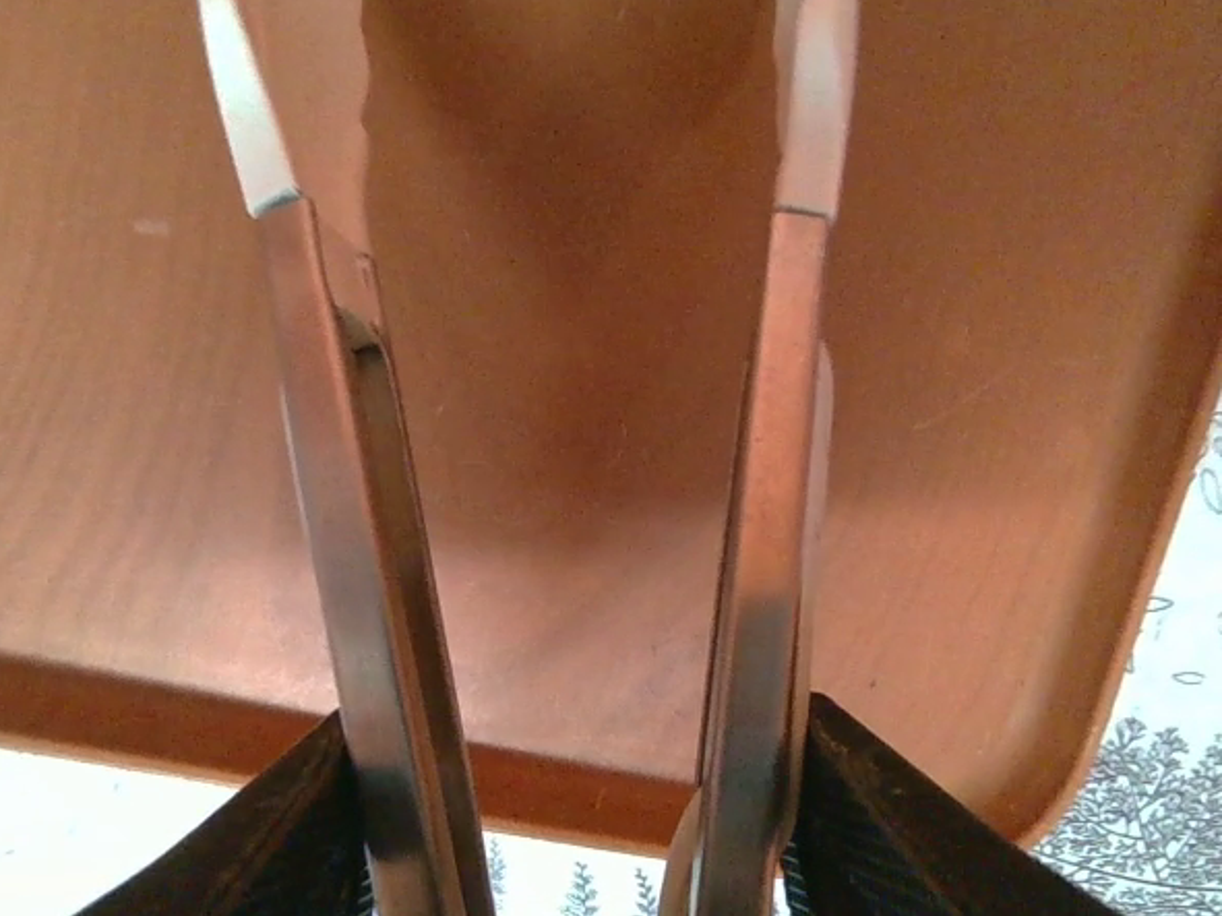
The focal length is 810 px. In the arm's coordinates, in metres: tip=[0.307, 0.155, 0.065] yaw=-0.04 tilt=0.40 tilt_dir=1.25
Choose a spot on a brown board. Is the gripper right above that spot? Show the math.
Brown board: at (108, 600)
Going straight down, the gripper lands at: (543, 621)
Error right in the image ≈ -0.075 m
Error up in the image ≈ 0.007 m
Image right, in the arm's axes = (cos(yaw), sin(yaw)) = (cos(-0.04), sin(-0.04)) = (0.999, -0.040)
Image up, in the arm's axes = (-sin(yaw), cos(yaw)) = (0.040, 0.999)
Move = error right * image right + error up * image up = -0.075 * (0.999, -0.040) + 0.007 * (0.040, 0.999) = (-0.075, 0.010) m
Goal = tip + move = (0.307, 0.155) + (-0.075, 0.010) = (0.232, 0.165) m
Length of the move = sqrt((-0.075)^2 + 0.010^2) = 0.076 m
Lined up (within 0.02 m)? 0.076 >= 0.02, so no
